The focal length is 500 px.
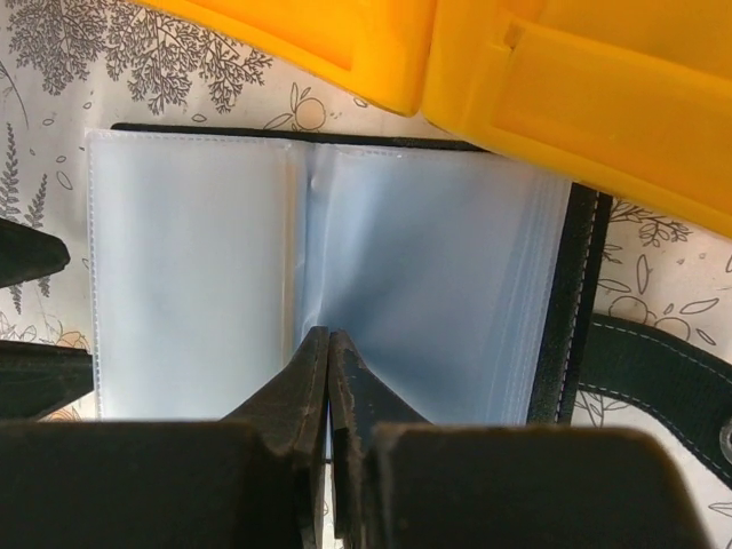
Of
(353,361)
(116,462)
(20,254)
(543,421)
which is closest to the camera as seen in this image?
(116,462)

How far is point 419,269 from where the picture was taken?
0.142m

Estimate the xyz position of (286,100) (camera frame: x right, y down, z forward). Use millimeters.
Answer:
(-25, -55, 154)

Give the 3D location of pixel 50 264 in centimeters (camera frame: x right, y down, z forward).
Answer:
(-11.8, -0.4, 17.6)

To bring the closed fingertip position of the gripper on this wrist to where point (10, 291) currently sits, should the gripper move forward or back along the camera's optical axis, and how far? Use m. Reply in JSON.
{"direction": "forward", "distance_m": 0.053}

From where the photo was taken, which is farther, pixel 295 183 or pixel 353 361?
pixel 295 183

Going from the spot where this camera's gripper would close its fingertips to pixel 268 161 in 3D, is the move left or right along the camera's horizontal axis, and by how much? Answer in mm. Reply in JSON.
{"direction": "left", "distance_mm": 19}

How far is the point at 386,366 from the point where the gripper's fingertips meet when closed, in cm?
1.9

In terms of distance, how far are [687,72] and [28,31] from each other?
218mm

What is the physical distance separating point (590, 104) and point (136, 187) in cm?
13.7

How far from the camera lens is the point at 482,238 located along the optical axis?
136 millimetres

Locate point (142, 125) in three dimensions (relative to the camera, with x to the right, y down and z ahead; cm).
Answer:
(-8.0, -5.3, 17.2)

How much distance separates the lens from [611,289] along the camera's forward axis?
13.3 centimetres

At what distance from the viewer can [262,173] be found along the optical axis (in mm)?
150

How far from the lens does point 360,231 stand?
14.6 centimetres

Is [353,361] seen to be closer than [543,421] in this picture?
Yes

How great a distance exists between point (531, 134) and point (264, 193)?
8.1 centimetres

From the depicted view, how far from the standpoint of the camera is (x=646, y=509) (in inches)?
1.23

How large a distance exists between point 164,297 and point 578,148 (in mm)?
134

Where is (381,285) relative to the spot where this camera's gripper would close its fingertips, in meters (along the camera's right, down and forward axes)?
(0.016, -0.017, -0.003)

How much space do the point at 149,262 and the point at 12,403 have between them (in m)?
0.059

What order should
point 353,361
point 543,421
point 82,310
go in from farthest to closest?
point 82,310
point 543,421
point 353,361

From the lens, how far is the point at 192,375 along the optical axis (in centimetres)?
16.9

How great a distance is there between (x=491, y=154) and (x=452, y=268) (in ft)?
0.104

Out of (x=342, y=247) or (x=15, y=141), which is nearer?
(x=342, y=247)

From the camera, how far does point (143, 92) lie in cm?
17.0

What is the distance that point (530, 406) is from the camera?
138mm
